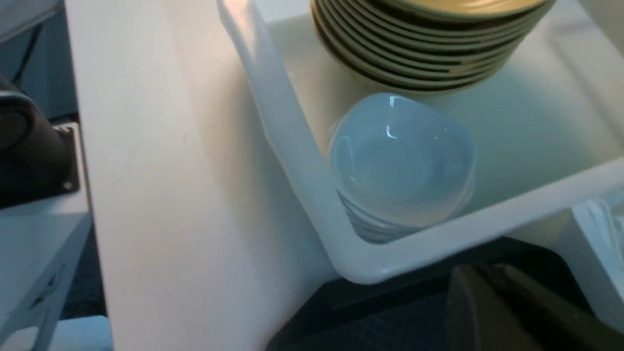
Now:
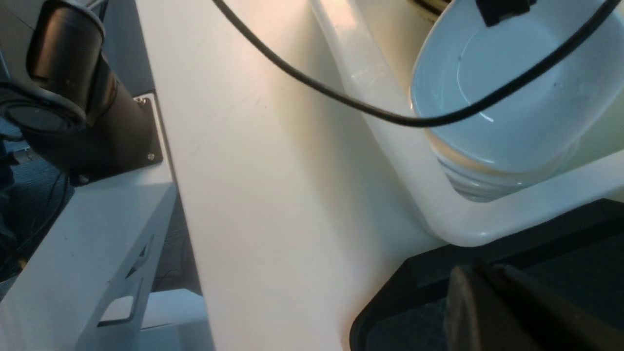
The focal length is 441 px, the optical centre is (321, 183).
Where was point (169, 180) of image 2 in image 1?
[85, 210]
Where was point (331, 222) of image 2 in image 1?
[250, 257]
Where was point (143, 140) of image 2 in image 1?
[61, 167]
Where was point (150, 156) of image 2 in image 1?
[67, 185]
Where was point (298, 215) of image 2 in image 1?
[217, 250]
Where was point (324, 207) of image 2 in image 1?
[243, 243]
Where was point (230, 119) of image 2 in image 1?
[155, 152]
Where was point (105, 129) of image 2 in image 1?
[20, 155]
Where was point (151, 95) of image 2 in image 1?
[75, 125]
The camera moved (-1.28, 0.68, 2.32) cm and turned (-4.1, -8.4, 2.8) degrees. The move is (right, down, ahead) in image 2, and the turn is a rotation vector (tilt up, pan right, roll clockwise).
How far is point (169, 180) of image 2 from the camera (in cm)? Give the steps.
Same point in image 1: (85, 210)
Lens distortion: small
With the camera's turn undone = (85, 210) rotated by (4.1, 8.4, -2.8) degrees = (164, 187)
Shift in y = 187 − 180 = 7 px, too small to triangulate
Depth ≈ 45.8 cm
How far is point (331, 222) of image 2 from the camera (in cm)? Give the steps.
Same point in image 1: (250, 257)
Lens distortion: small
With the camera's turn undone = (250, 257) rotated by (4.1, 8.4, -2.8) degrees = (318, 226)
Shift in x = 318 − 331 = -13 px
Pixels from centre = 318 − 321 = -3 px
Depth = (focal length × move right − pixels from centre × move ahead) ÷ shift = (441 × (-1.28) − (-3) × 2.32) ÷ (-13) = (-564.48 − (-6.96)) ÷ (-13) = -557.52 ÷ (-13) = 42.9 cm
